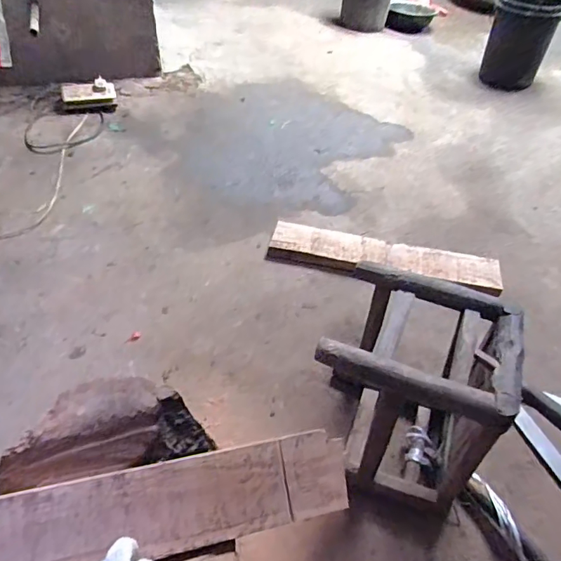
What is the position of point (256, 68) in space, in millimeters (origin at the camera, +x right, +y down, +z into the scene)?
(-119, -1058, 2338)

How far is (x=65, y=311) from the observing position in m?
1.300

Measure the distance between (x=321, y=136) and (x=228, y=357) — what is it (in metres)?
1.114

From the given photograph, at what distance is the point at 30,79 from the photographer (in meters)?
1.769

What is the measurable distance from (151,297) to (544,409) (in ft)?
3.276

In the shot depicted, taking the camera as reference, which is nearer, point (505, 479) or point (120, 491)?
point (120, 491)

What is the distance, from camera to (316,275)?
137.3cm

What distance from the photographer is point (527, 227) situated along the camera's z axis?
5.409 feet

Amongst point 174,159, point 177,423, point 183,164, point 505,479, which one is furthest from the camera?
point 183,164

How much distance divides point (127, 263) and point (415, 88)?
175.7 centimetres

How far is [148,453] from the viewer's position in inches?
25.34

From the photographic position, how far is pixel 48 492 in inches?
22.55

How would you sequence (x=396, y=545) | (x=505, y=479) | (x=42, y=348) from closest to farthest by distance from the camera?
(x=396, y=545) → (x=505, y=479) → (x=42, y=348)

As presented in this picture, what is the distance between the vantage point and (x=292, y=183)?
172.4 centimetres

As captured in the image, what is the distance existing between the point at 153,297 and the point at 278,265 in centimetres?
37.5

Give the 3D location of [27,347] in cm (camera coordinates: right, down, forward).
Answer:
(-65.6, 17.4, 121.7)

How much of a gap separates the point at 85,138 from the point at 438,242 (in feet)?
4.182

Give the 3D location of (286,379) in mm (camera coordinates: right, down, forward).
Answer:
(15, 242, 1145)

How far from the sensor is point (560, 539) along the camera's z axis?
0.940m

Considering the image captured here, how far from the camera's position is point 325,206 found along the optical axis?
5.185 feet

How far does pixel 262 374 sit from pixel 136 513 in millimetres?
593

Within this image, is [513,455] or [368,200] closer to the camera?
[513,455]

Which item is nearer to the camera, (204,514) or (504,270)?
(204,514)
